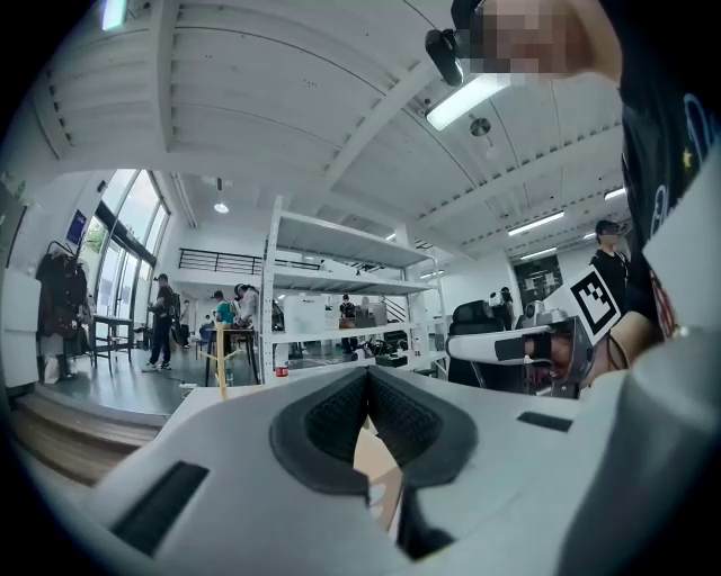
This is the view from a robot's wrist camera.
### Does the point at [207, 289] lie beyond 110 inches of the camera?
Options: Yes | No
Yes

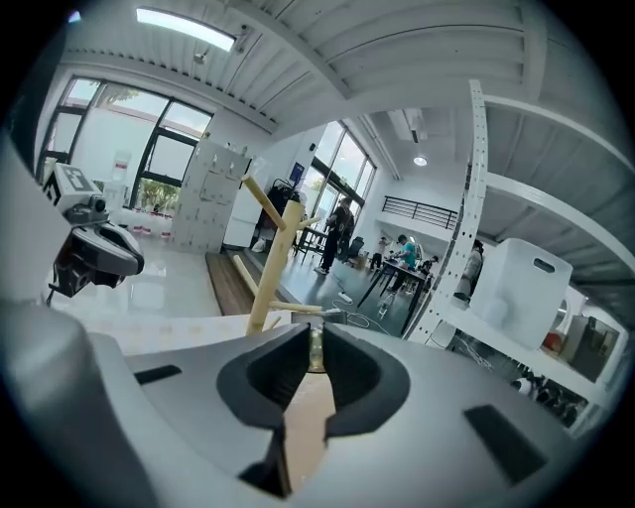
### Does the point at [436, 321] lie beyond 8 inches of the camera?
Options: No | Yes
Yes

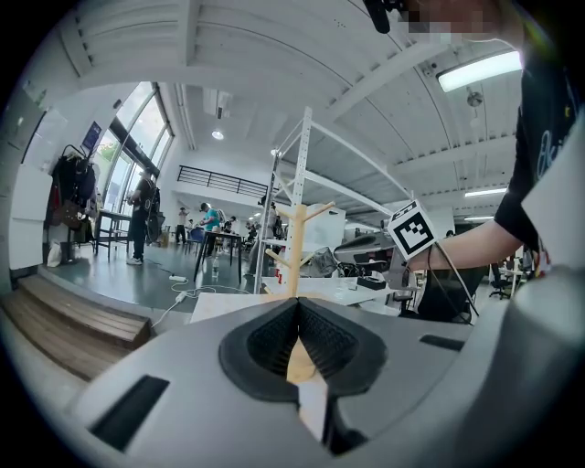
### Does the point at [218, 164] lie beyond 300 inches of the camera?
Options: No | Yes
No

